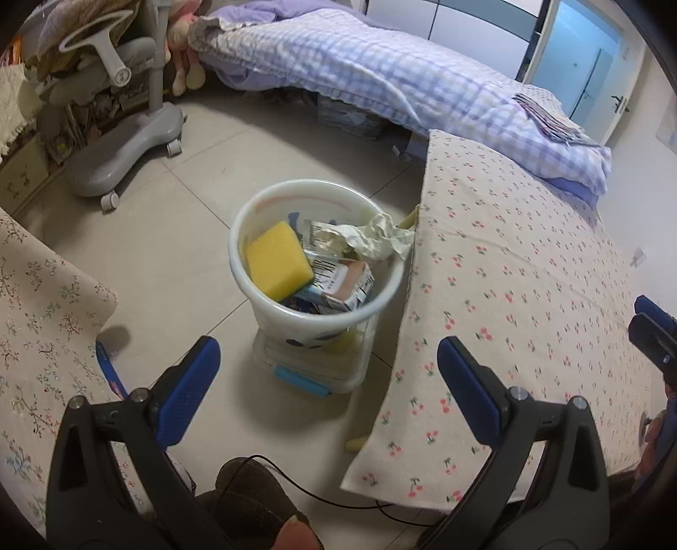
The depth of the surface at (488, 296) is 9.4 in.
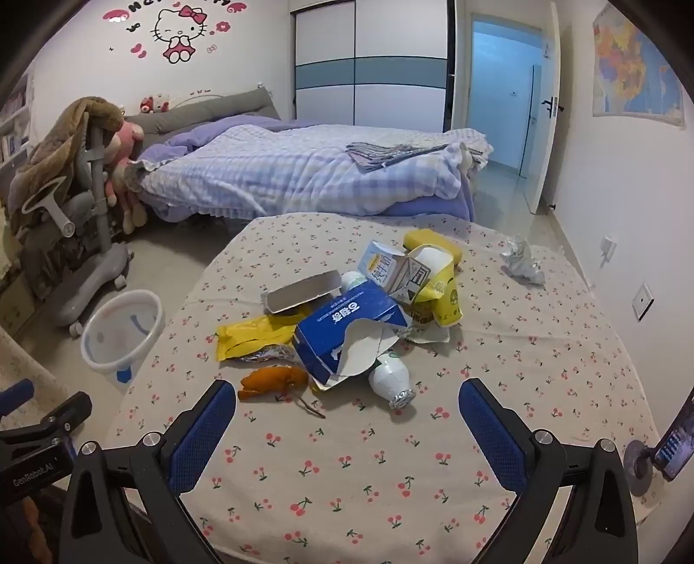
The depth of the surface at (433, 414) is 9.1 in.
